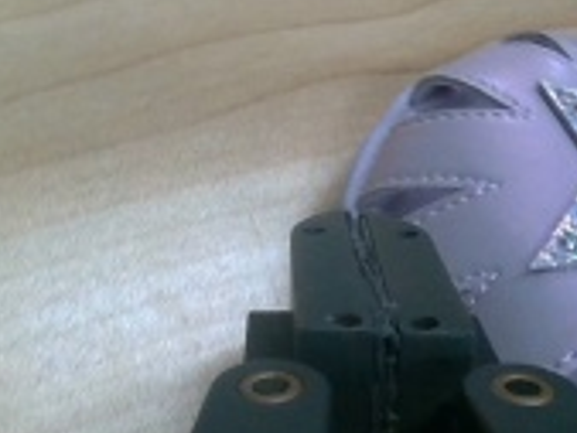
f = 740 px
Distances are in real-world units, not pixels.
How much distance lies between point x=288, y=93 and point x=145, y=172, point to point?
approx. 3.4cm
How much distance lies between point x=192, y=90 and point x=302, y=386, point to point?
approx. 8.2cm
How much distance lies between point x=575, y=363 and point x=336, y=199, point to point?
approx. 6.4cm
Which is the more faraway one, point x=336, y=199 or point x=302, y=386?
point x=336, y=199
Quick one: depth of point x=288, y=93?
approx. 14.8cm
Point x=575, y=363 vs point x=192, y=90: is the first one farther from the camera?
no
